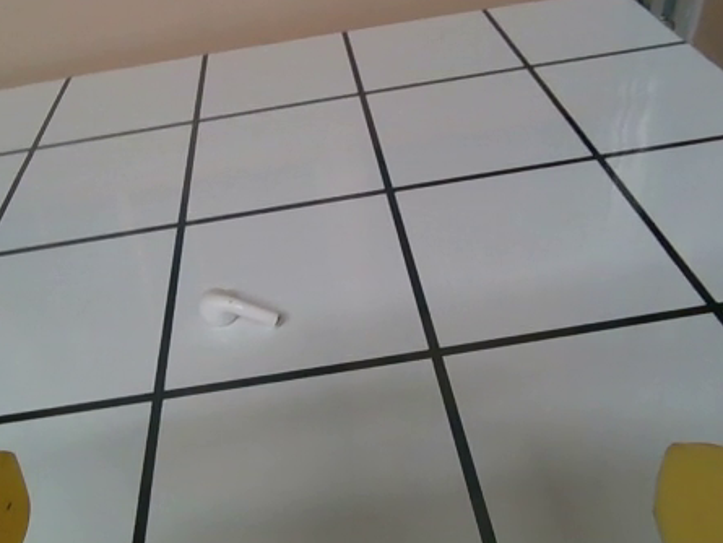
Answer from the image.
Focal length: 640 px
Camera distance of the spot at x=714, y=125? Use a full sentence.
From the viewpoint of this photo, the spot at x=714, y=125 is 31.7 centimetres away.
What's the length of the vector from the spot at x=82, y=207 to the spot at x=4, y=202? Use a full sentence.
The direct distance between the spot at x=82, y=207 and the spot at x=4, y=202 works out to 5.1 centimetres.
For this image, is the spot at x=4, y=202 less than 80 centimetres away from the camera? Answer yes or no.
Yes
